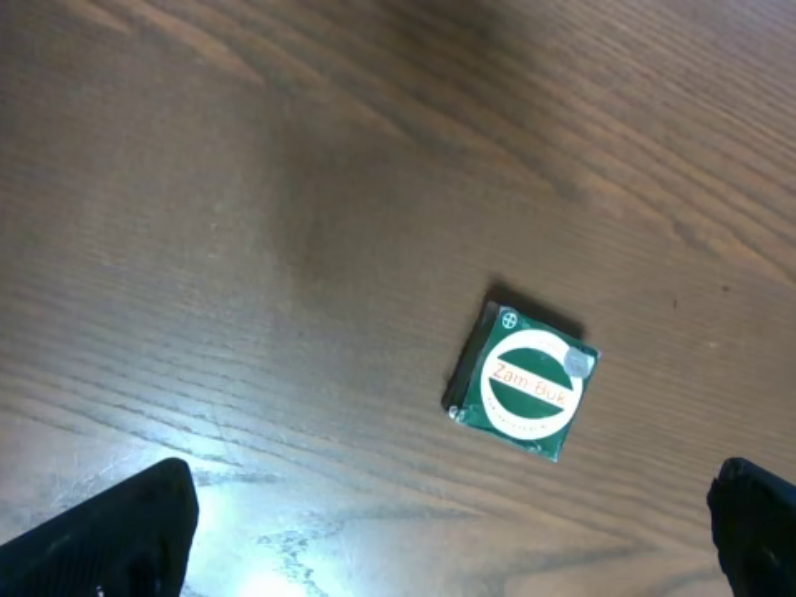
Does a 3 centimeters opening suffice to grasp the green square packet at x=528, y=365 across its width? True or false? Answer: false
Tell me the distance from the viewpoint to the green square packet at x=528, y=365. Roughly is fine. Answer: 27 centimeters
